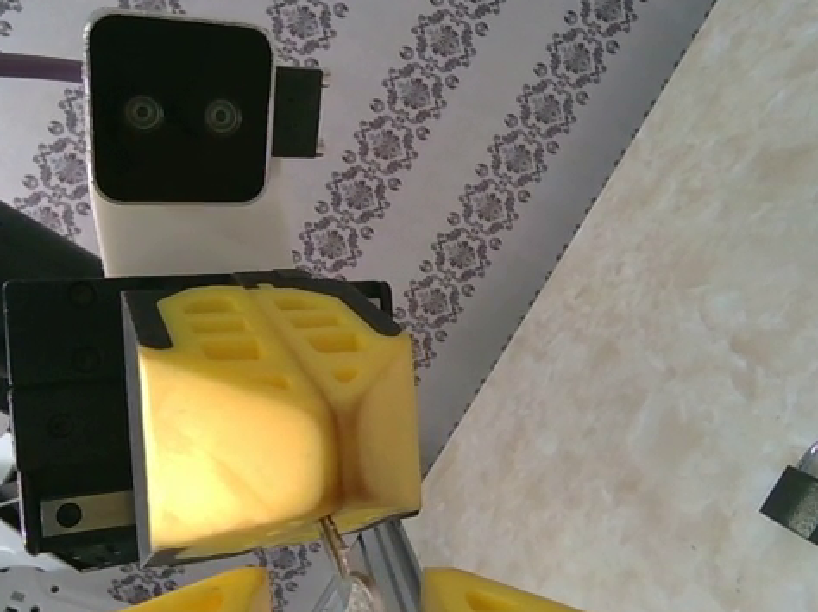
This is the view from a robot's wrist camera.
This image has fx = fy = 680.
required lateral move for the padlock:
right
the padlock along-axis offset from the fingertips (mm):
191
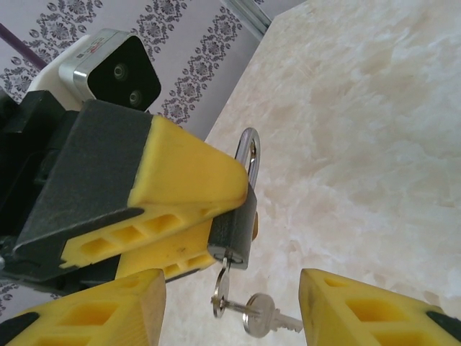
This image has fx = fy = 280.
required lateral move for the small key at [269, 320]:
right
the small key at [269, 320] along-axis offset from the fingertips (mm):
8
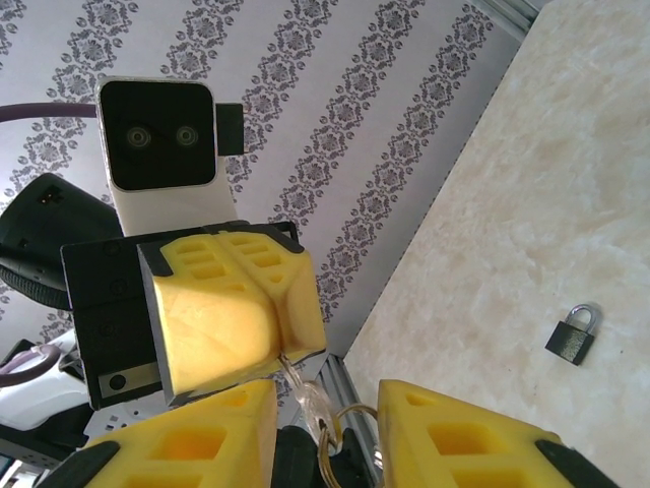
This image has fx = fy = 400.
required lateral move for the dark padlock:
right
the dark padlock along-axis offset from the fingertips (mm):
199
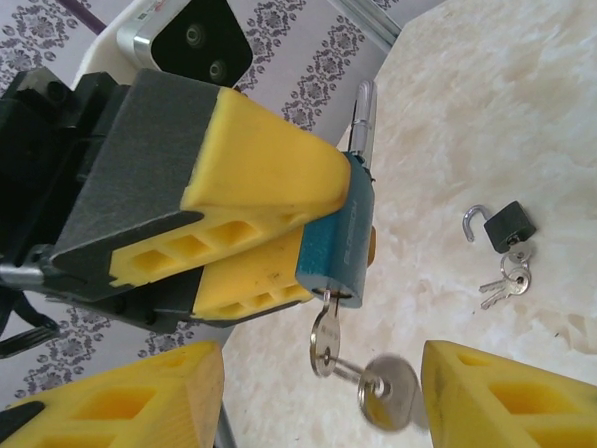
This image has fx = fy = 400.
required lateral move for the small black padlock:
right
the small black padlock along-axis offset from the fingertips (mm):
184
